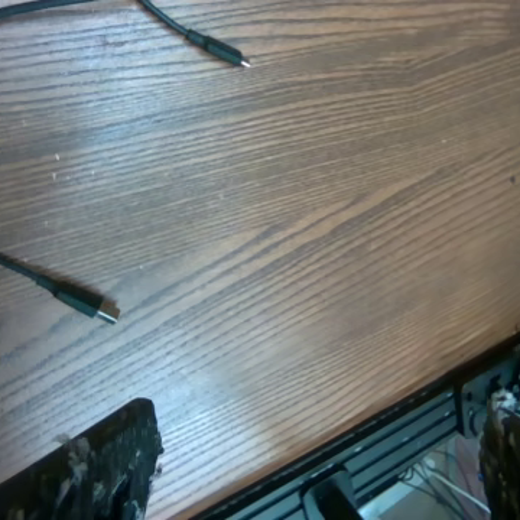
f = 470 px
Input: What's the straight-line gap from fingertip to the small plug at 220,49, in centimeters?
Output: 26.2 cm
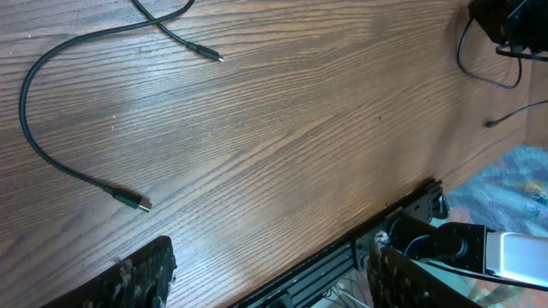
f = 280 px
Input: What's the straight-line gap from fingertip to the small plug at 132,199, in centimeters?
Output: 24.1 cm
